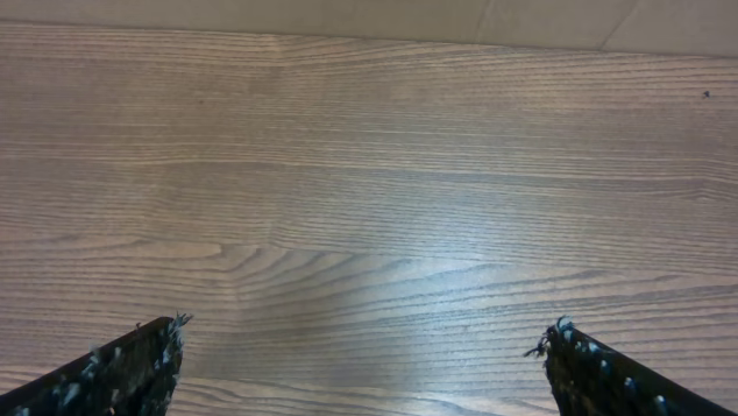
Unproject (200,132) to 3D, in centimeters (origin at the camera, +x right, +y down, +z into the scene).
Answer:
(-18.3, -8.2, 41.0)

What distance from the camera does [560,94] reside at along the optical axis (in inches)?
16.52

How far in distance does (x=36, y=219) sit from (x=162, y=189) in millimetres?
130

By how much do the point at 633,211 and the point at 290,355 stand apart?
0.367 meters

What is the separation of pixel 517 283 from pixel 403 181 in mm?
149

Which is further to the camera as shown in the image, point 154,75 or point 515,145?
point 154,75

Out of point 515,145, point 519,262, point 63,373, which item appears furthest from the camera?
point 515,145

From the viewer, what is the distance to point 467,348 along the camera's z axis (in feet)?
1.132

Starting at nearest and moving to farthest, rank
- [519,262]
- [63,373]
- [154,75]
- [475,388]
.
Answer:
[63,373] < [475,388] < [519,262] < [154,75]

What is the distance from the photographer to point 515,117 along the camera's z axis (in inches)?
16.22

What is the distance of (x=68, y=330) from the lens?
352 millimetres

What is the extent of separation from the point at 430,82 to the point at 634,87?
231 mm

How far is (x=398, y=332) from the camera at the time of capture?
34.9 centimetres

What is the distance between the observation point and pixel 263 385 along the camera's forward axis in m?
0.338

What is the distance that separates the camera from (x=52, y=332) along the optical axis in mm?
352

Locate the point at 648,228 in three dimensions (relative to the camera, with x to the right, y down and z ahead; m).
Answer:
(0.281, 0.021, 0.376)

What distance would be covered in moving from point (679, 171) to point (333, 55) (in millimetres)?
394

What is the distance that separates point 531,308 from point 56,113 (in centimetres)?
54.4

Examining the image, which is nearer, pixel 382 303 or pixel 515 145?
pixel 382 303

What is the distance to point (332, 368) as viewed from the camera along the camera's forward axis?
34.1 centimetres

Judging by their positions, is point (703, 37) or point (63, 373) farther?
point (703, 37)

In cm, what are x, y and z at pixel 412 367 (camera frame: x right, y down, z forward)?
(3.9, 14.4, 34.1)

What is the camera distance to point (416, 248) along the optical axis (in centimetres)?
37.2
